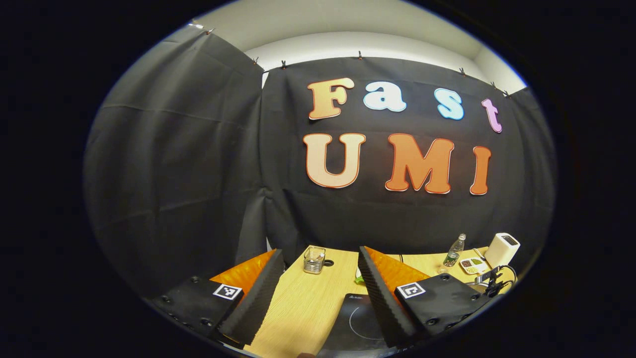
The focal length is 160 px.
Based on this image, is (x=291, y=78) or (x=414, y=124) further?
(x=291, y=78)

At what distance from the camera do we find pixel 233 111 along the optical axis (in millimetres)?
660

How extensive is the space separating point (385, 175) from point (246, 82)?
982 mm

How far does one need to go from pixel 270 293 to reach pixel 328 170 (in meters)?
0.743

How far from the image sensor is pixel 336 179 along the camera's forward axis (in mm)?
795

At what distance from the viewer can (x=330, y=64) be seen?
74.3cm

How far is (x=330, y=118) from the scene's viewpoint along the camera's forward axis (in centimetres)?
78.4

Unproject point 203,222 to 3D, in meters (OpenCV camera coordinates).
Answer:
(-0.458, 0.192, 0.502)

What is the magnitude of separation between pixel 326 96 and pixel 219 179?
0.730 meters

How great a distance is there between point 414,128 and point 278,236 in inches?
39.31

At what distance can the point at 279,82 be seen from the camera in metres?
0.860

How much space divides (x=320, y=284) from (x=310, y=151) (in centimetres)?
71.7

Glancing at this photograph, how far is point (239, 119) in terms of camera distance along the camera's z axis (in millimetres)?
709

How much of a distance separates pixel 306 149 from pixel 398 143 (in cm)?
48.0

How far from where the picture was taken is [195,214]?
466 millimetres

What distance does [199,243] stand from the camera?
1.513 ft

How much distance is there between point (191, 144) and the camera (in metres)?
0.451

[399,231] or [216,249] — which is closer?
[216,249]

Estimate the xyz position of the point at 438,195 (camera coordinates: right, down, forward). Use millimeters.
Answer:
(574, 82, 594)

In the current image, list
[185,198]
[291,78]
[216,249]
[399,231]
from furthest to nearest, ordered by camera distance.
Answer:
[291,78]
[399,231]
[216,249]
[185,198]

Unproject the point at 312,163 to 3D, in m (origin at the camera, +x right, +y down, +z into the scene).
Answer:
(-0.028, -0.098, 0.843)

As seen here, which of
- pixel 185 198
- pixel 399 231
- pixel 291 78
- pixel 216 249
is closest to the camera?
pixel 185 198

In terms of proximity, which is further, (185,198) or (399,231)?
(399,231)
